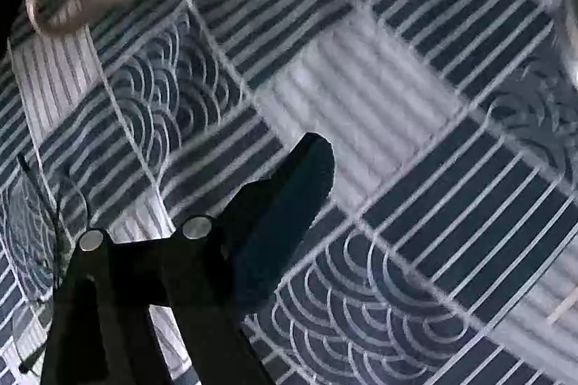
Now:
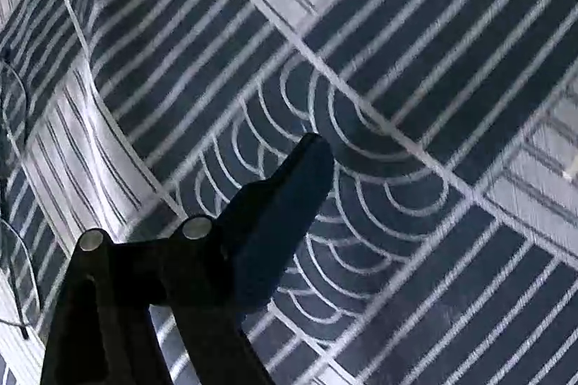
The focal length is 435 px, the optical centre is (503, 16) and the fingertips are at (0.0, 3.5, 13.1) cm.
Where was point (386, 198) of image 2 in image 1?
[424, 331]
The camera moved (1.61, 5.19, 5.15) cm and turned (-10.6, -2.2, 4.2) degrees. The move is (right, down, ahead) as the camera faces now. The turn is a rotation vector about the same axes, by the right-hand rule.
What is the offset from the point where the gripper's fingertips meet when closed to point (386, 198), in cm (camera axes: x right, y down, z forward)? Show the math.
In image 1: (424, 331)
Lens distortion: large, but it has little effect on this depth
Corrected for the turn = (424, 331) rotated by (10.6, 2.2, -4.2) degrees = (466, 224)
Disparity in x = 466 - 386 = 80 px
Pixels from centre = 466 - 503 = -37 px
Depth = (focal length * move right - pixels from centre * move ahead) / disparity = (435 * 1.61 - (-37) * 5.15) / 80 = (700.35 - (-190.55)) / 80 = 890.9 / 80 = 11.1 cm
Right of the camera ≈ -3.3 cm
Down from the camera ≈ 5.1 cm
From the fingertips = (right, down, depth) - fingertips = (-3.3, 5.1, 11.1) - (0.0, 3.5, 13.1) = (-3.3, 1.6, -2.0) cm
Would closing now pinch that exact spot? maybe
